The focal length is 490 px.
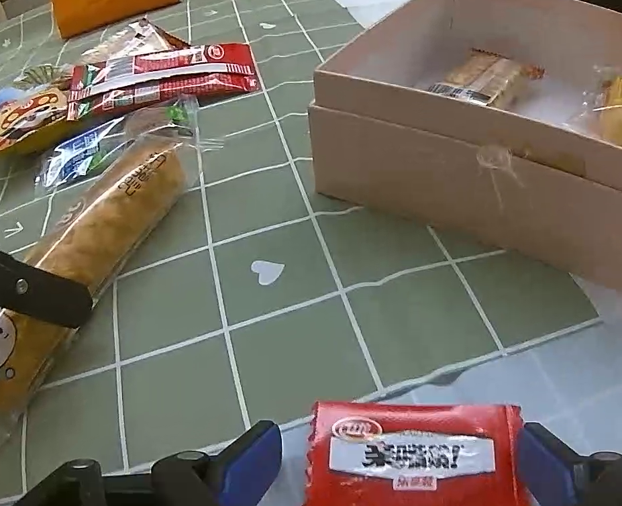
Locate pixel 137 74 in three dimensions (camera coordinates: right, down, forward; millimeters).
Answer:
(-132, -133, 341)

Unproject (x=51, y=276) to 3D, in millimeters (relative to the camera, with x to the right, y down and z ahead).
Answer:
(-104, 6, 180)

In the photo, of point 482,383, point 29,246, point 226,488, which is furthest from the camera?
point 29,246

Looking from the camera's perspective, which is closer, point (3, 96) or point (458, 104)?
point (458, 104)

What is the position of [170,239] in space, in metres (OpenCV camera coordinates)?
(-0.071, -0.008, 0.246)

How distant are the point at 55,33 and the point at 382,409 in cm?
65.9

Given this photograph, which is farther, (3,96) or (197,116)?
(3,96)

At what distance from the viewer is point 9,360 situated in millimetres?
175

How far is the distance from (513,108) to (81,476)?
30.6 centimetres

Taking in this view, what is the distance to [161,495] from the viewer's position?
0.257ft

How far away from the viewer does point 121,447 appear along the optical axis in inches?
6.82

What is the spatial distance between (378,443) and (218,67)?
29.7cm

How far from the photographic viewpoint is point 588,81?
1.009ft

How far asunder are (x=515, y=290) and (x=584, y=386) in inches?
2.04

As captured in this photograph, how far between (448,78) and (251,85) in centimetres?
14.1

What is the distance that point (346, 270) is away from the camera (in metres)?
0.217

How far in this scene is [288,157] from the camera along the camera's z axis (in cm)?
28.0

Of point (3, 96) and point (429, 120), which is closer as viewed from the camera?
point (429, 120)

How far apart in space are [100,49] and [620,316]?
41.3 centimetres

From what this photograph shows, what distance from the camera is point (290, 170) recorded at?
10.70 inches

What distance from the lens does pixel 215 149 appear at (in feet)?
0.973

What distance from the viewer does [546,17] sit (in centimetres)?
29.7

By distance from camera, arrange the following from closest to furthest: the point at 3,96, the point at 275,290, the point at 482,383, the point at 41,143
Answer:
the point at 482,383, the point at 275,290, the point at 41,143, the point at 3,96
